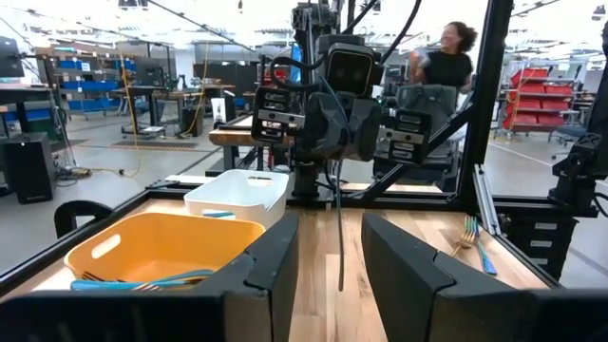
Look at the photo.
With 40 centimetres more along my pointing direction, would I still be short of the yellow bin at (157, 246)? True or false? false
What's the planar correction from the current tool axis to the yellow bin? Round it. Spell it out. twenty-three centimetres left, then twenty centimetres down
